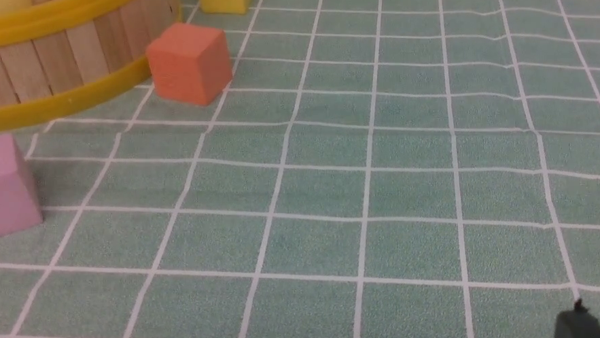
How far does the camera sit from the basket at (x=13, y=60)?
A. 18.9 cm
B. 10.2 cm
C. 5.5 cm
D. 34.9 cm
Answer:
D.
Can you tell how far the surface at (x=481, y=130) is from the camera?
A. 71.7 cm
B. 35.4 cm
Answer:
B.
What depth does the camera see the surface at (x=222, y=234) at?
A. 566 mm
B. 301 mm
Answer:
B.
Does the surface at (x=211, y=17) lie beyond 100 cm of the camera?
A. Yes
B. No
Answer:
B.
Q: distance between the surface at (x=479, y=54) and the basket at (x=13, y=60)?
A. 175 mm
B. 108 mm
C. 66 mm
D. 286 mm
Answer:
D.
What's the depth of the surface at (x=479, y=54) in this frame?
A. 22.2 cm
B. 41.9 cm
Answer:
B.
